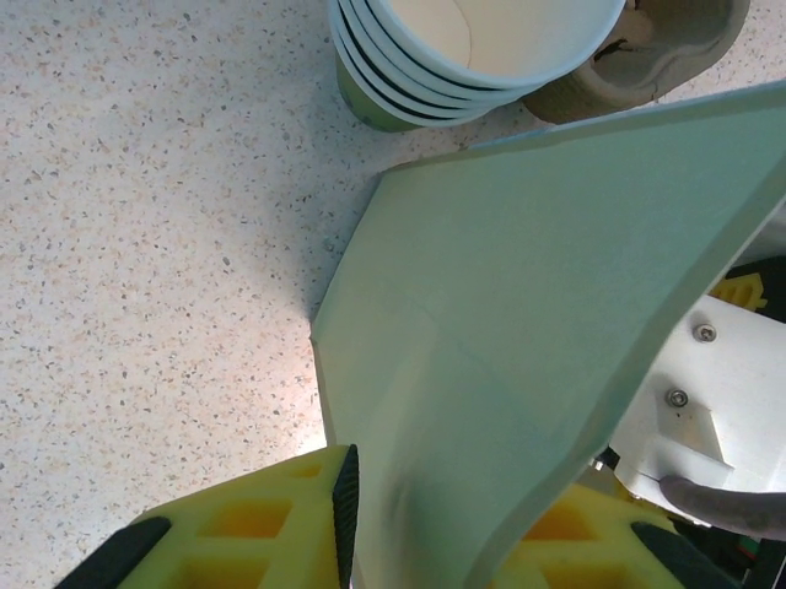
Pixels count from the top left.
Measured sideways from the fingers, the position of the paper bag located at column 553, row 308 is 2.5 centimeters to the right.
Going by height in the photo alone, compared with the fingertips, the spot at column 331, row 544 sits lower.
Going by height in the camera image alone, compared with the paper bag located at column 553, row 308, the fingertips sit lower.
